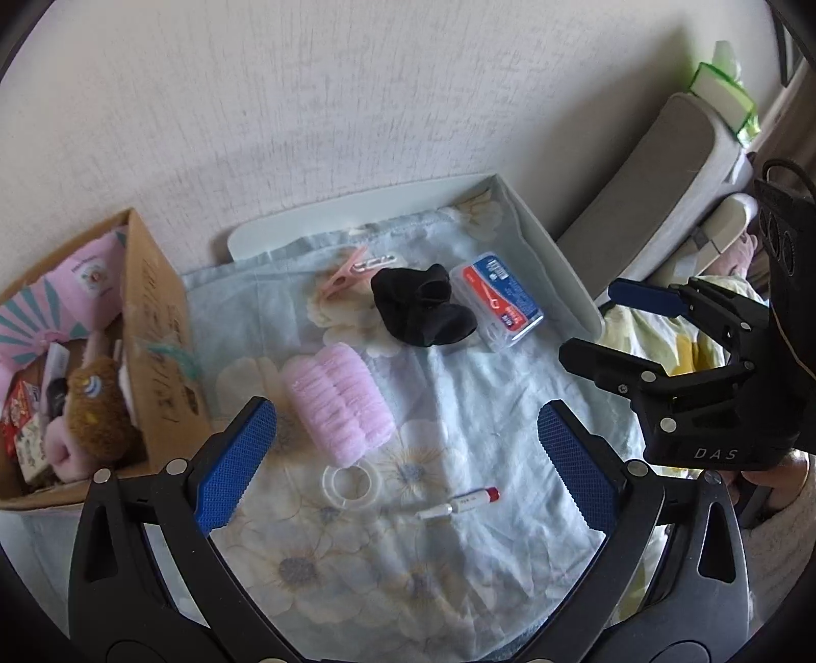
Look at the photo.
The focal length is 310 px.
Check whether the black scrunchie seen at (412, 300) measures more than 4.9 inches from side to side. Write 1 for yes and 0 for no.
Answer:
0
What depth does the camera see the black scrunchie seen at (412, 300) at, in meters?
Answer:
About 0.214 meters
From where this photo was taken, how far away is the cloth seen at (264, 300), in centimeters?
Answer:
About 22.9 centimeters
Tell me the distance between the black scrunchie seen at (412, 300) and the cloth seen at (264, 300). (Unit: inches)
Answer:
About 4.6 inches
